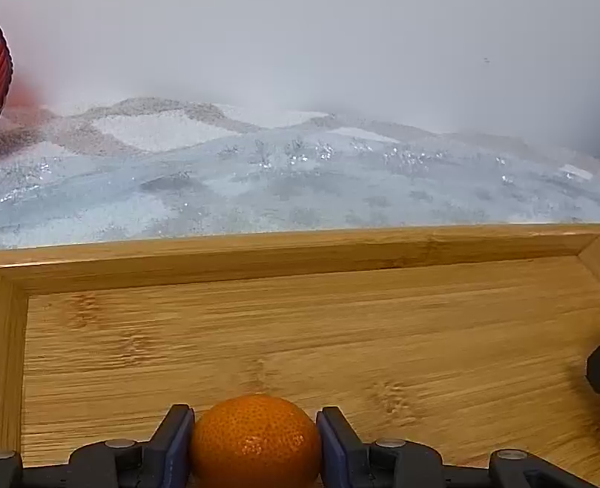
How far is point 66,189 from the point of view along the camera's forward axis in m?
0.29

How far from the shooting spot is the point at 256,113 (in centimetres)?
51.8

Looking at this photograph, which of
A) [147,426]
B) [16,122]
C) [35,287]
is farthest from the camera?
[16,122]

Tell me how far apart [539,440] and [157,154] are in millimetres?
279

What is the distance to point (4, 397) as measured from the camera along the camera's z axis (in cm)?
16.1

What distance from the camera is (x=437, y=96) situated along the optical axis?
0.58 metres

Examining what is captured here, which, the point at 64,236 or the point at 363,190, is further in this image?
the point at 363,190

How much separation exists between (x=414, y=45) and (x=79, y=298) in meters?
0.45

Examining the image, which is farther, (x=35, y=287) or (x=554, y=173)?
(x=554, y=173)

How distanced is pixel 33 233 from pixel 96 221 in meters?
0.03

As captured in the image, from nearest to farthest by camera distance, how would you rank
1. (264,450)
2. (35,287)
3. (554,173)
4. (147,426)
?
(264,450) → (147,426) → (35,287) → (554,173)

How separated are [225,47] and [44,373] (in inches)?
15.63

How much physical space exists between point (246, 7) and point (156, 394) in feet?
1.33

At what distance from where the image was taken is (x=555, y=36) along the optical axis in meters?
0.57

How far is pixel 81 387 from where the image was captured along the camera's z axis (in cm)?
17.8

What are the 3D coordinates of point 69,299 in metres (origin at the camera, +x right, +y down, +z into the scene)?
(-0.094, 0.022, 0.211)

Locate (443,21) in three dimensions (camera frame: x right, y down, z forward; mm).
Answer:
(152, -233, 532)

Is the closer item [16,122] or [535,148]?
[16,122]

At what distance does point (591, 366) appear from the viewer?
191 mm

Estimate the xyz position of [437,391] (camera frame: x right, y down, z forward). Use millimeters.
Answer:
(54, 56, 204)

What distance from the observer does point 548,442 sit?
189mm

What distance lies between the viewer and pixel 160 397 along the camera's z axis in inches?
7.14

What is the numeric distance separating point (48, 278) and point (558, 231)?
0.881ft
